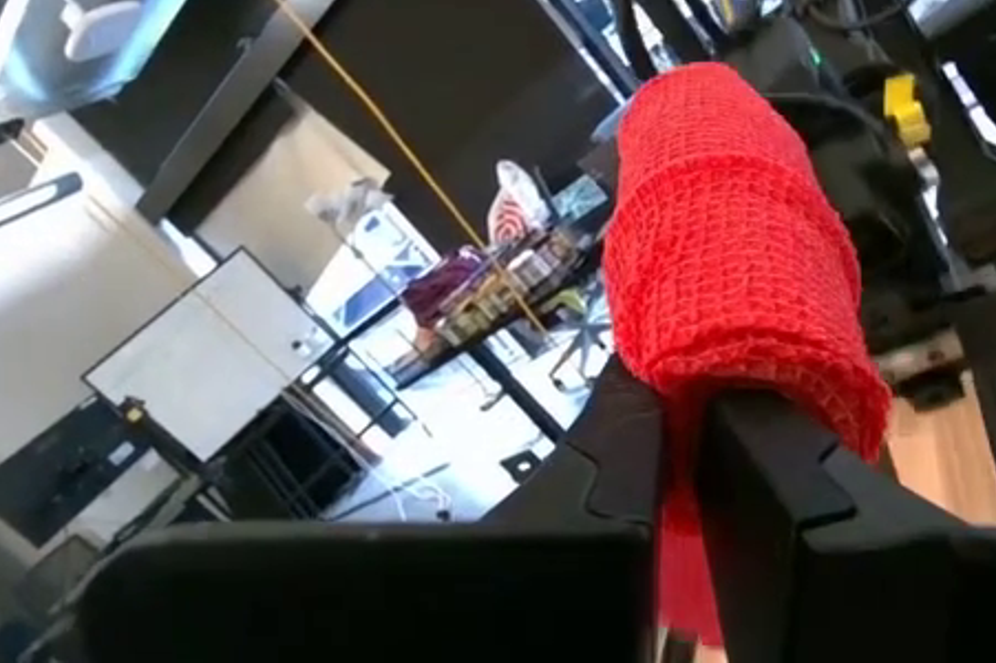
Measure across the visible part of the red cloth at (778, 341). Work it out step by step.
Real size ≈ 3.2 cm
Edges: (629, 367), (860, 328)
Apparent size = √((860 - 629)² + (367 - 328)²) = 234 px
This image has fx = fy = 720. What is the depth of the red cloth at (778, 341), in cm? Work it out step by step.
Depth = focal length × real size / apparent size = 720 × 3.2 / 234 = 9.8 cm
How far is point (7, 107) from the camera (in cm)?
334.5
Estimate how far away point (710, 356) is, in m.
0.09
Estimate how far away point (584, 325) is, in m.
3.69
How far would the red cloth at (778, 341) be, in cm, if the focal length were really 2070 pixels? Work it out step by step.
Depth = focal length × real size / apparent size = 2070 × 3.2 / 234 = 28.3 cm
